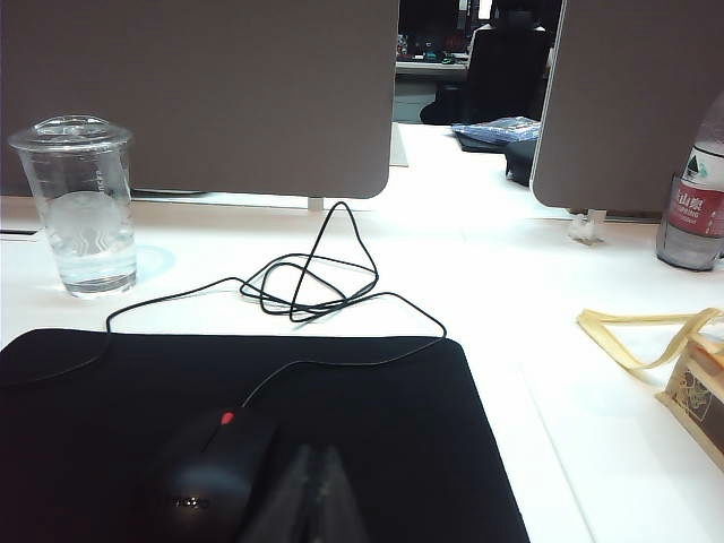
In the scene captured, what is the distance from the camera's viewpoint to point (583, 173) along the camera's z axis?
70.0cm

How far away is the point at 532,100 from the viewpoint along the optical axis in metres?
3.042

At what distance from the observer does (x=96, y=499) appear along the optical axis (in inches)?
10.99

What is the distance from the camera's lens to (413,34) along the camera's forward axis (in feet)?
12.390

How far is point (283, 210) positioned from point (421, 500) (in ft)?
1.649

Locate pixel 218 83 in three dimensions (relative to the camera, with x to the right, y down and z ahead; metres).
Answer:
(-0.188, -0.234, 0.649)

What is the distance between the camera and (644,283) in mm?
562

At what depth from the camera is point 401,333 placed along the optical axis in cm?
44.9

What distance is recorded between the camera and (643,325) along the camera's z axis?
47.9 cm

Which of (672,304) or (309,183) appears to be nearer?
(672,304)

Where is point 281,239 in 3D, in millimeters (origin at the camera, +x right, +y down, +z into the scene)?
(-107, -37, 629)

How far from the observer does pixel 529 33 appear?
9.426 feet

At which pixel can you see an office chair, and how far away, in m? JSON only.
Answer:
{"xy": [506, 67], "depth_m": 2.956}

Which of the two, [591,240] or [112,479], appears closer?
[112,479]

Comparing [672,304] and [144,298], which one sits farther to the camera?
[672,304]

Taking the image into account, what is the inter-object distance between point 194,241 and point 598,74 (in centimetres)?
53.6

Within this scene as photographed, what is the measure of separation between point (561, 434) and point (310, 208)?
0.481 meters

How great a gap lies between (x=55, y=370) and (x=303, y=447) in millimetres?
199
